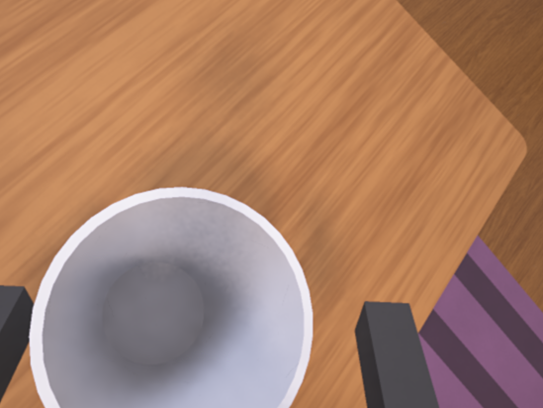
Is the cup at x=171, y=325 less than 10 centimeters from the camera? No.
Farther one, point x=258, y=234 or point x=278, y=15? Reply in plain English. Point x=278, y=15 is the more distant one.
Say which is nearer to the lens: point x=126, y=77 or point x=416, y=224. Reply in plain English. Point x=126, y=77 is the nearer one.
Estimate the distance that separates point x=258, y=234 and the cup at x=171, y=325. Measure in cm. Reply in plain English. roughly 10.5 centimeters
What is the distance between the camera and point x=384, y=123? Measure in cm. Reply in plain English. The camera is 30.3 centimeters from point x=384, y=123.
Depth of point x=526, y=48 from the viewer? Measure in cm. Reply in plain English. Estimated at 186.0 centimeters.
